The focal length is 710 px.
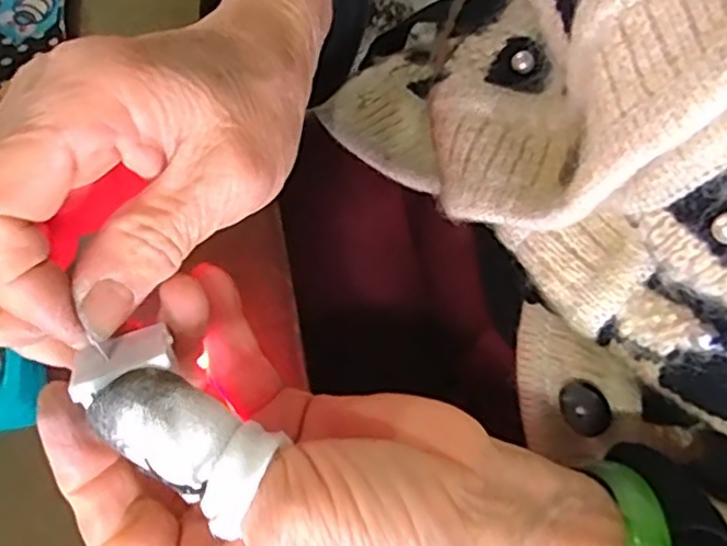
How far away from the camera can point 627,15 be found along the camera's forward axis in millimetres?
177

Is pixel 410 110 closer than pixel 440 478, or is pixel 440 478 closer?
pixel 440 478

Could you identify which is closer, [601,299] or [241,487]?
[241,487]

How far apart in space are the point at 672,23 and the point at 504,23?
10.6cm

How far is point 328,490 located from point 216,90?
10.6cm

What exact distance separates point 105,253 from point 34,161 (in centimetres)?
3.0

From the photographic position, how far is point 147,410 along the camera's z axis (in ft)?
0.566

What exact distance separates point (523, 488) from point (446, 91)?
0.141 metres

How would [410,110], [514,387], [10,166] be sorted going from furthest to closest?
[410,110] → [514,387] → [10,166]

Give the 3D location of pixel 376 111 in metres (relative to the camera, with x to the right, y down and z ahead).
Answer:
(0.007, -0.090, 0.393)

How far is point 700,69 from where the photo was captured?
0.162 metres

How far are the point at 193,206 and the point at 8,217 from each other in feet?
0.148

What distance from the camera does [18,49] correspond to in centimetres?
32.0

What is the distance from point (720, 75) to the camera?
0.156 metres

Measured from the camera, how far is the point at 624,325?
229 mm

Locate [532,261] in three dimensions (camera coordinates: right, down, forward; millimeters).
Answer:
(56, -4, 242)

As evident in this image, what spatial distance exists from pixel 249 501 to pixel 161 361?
4.2cm

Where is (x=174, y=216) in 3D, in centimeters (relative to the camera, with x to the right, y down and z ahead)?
(-5.0, -1.5, 18.3)

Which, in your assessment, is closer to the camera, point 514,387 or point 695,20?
point 695,20

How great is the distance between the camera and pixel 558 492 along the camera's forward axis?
0.664 feet

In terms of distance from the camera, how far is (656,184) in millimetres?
188

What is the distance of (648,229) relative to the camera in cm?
19.8

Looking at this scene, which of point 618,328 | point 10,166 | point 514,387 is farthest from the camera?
point 514,387
